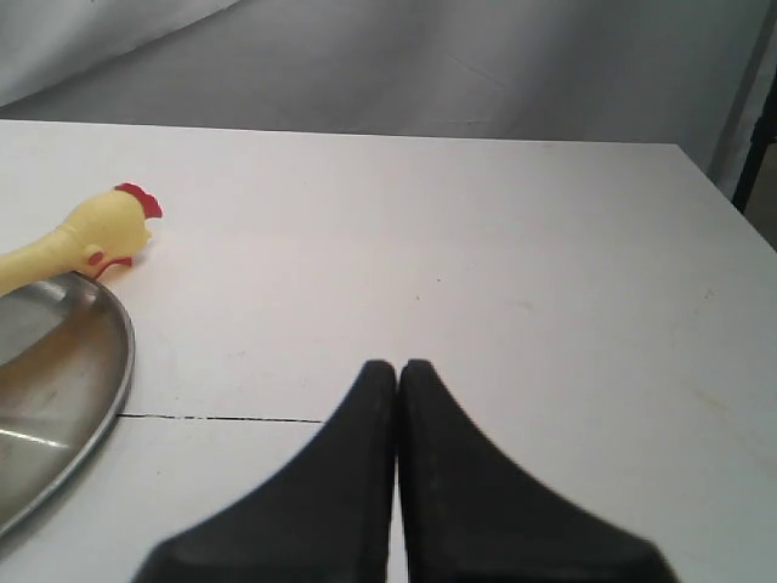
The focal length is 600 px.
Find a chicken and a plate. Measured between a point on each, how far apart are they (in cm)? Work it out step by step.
Chicken: at (101, 236), depth ≈ 41.7 cm
Plate: at (66, 328), depth ≈ 39.0 cm
Gap across the image ≈ 6.2 cm
Depth gap = 41.7 - 39.0 = 2.7 cm
Straight-line distance = √(gap across the image² + depth gap²) = √(6.2² + 2.7²) = 6.8 cm
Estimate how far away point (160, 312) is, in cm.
41.4
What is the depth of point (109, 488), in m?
0.30
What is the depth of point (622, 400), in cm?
36.0
